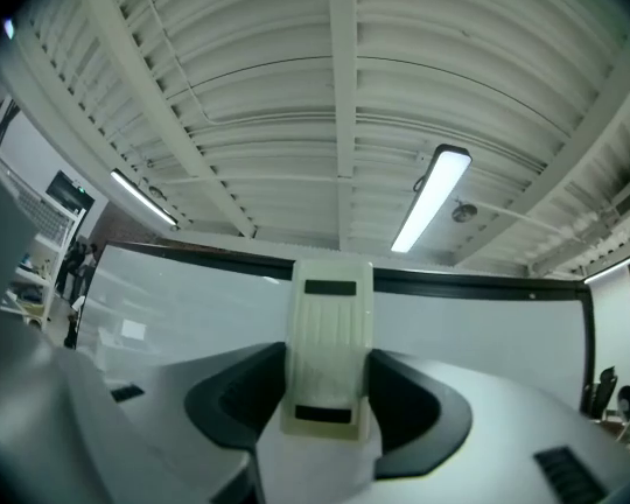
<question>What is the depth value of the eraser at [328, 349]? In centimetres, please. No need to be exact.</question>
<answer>9</answer>
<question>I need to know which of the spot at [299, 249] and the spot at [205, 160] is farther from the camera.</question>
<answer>spot at [299, 249]</answer>
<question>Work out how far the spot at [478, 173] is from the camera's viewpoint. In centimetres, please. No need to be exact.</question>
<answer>106</answer>
